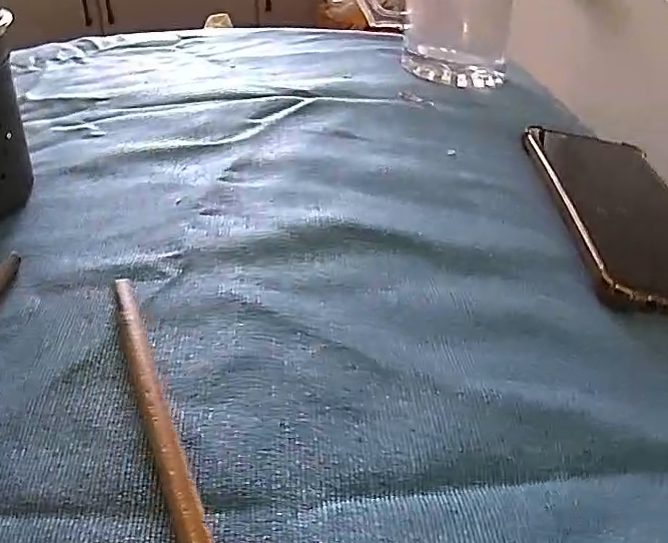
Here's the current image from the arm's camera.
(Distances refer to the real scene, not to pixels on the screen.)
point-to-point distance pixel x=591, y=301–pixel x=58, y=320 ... 19 centimeters.
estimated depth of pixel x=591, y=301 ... 23 centimeters.
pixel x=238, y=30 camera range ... 54 centimeters.
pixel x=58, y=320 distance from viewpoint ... 19 centimeters.
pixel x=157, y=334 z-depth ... 19 centimeters.
